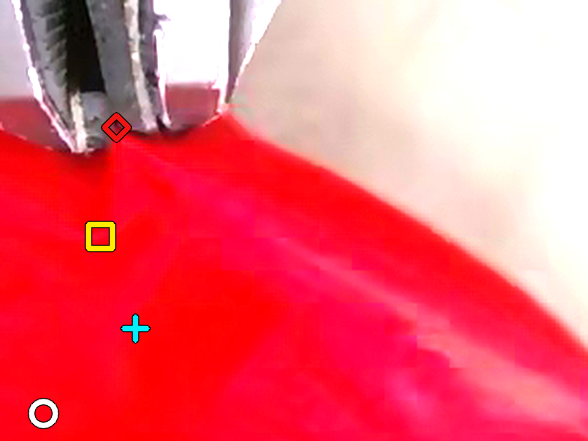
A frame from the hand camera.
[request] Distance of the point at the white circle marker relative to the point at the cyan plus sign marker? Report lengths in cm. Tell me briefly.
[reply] Around 1.8 centimetres.
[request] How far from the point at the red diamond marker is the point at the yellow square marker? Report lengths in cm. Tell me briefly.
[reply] About 2.3 centimetres, straight-line.
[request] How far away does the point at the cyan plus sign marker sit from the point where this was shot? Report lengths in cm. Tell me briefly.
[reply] I'd estimate 11.3 centimetres.
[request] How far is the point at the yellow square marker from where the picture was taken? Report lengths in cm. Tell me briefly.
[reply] I'd say 10.3 centimetres.
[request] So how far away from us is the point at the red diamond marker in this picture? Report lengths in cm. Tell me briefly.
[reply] I'd say 8.5 centimetres.
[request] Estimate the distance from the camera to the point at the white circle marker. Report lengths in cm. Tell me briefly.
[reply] Its depth is about 11.2 centimetres.
